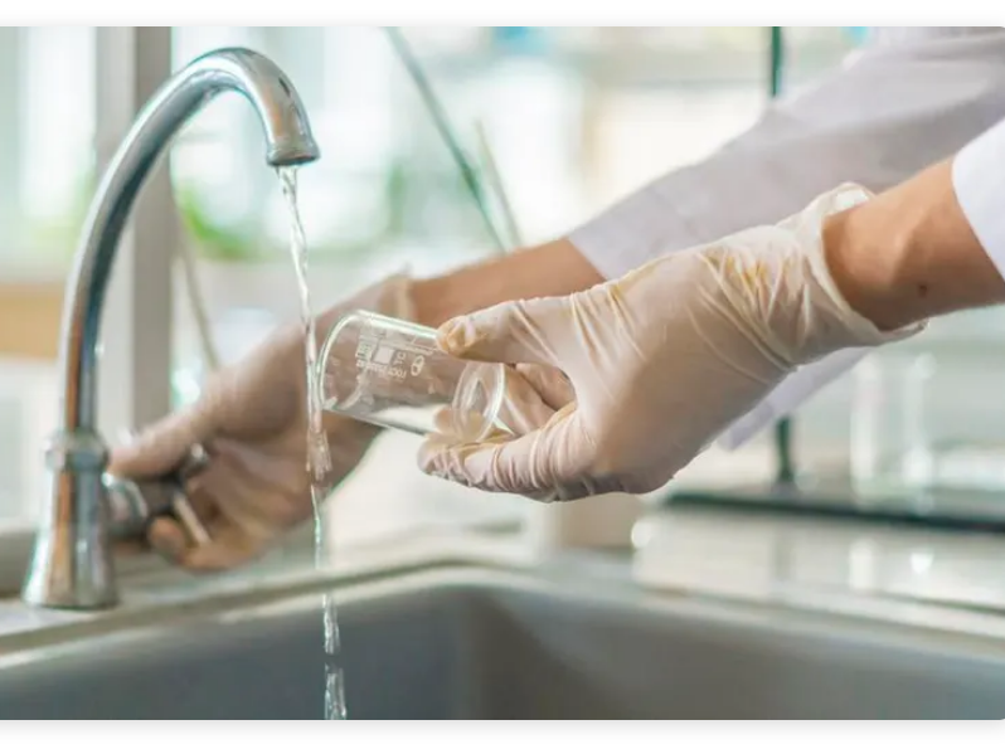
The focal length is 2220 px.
[request] From where this photo was taken, how far away is the white latex glove @ column 658, row 359?
a. 0.474 m
b. 0.857 m
[reply] b
[request] Would you mind estimating how wide the glass beaker @ column 407, row 380 is?
a. 0.026 m
b. 0.075 m
c. 0.015 m
d. 0.044 m
[reply] d
[request] Work out how long the glass beaker @ column 407, row 380 is.
a. 0.078 m
b. 0.041 m
c. 0.022 m
[reply] a
[request] dist the white latex glove @ column 658, row 359 to the glass beaker @ column 407, row 380?
a. 0.060 m
b. 0.213 m
c. 0.113 m
[reply] c
